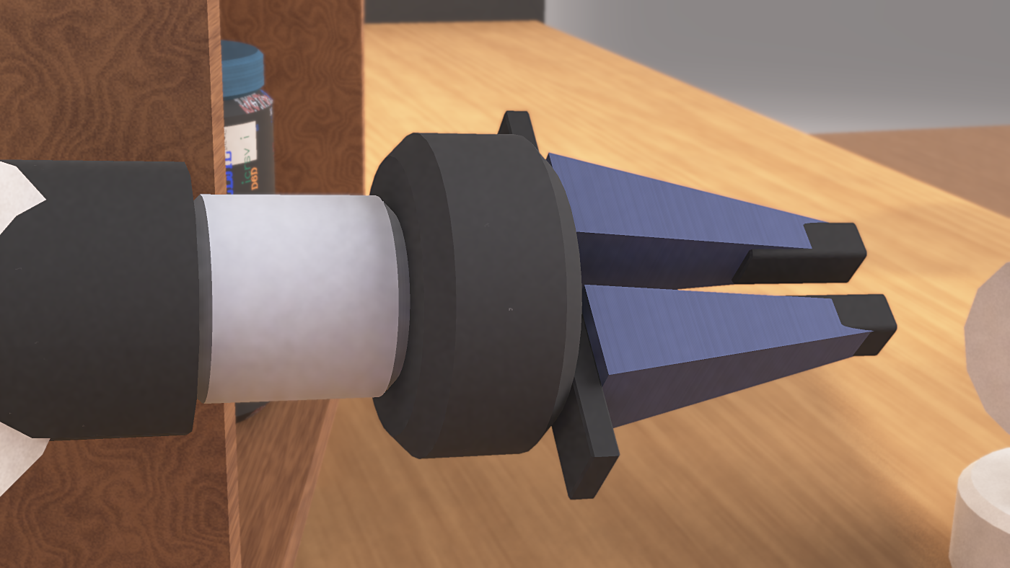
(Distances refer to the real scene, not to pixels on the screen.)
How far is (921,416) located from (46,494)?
408 millimetres

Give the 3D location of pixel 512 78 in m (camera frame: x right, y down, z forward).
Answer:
(0.008, -0.209, 1.477)

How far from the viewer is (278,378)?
27.9 cm

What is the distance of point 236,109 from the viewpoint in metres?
0.544

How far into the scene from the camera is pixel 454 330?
0.270 meters

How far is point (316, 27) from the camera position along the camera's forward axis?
72.0 cm

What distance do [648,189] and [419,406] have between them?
78mm

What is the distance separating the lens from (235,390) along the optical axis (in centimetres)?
28.0

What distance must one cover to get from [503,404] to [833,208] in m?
0.753

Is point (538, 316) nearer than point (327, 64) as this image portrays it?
Yes

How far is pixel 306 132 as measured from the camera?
73.6cm

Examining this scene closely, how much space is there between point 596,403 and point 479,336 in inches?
1.18

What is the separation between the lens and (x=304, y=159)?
740mm

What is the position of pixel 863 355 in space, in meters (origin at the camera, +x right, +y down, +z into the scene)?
(0.081, 0.016, 0.327)

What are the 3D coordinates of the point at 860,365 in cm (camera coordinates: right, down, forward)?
(17.2, 3.9, 70.4)

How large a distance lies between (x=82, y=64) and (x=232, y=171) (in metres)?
0.212

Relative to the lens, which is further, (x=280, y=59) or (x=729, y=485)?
(x=280, y=59)

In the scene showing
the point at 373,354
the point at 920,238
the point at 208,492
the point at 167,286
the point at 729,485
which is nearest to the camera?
the point at 167,286

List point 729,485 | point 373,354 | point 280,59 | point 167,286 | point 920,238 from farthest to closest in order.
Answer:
1. point 920,238
2. point 280,59
3. point 729,485
4. point 373,354
5. point 167,286

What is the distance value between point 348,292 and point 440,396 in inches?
1.04

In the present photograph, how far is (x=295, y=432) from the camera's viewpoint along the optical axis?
0.576 m

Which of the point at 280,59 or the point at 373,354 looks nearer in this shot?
the point at 373,354

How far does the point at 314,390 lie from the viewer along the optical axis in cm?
28.5
